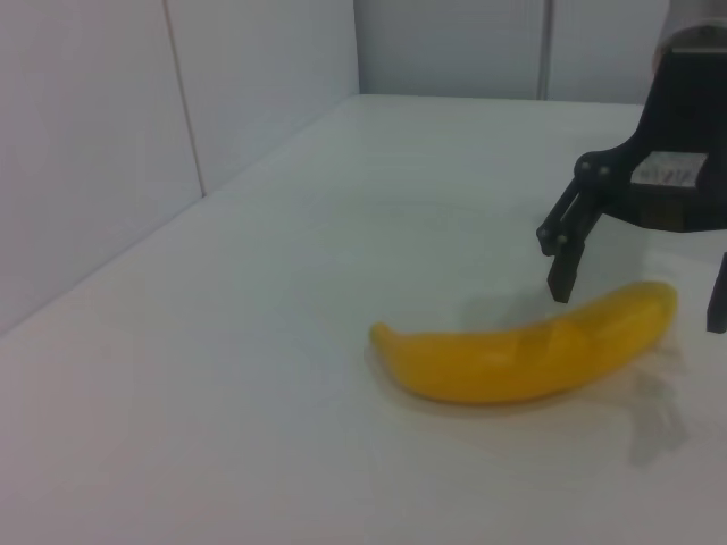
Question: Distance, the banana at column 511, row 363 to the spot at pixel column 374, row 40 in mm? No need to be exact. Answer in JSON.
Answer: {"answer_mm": 632}

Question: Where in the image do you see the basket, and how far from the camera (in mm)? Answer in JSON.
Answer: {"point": null, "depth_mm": null}

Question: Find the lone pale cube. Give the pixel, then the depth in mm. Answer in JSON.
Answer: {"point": null, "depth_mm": null}

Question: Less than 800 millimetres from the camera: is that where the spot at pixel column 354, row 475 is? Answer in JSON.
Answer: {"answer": true}

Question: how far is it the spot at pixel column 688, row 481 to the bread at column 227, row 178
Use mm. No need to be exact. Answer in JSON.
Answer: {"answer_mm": null}

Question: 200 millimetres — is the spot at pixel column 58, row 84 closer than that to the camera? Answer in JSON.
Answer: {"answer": false}

